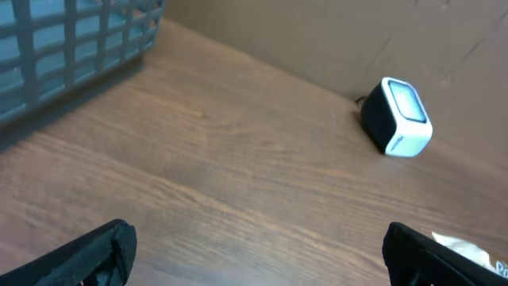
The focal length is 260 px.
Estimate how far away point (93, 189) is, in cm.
21.7
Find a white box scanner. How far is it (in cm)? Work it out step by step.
Location: (397, 117)
Edge pixels: (374, 89), (421, 152)
Span in pixels = √((421 − 374)² + (152 − 89)²) = 79 px
Real span ≈ 13.9 cm
Depth = focal length × real span / span in pixels = 260 × 13.9 / 79 = 45.7 cm
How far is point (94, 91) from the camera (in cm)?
29.3
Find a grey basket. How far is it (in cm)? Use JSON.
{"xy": [72, 40], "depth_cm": 20.2}
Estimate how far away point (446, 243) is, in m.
0.32
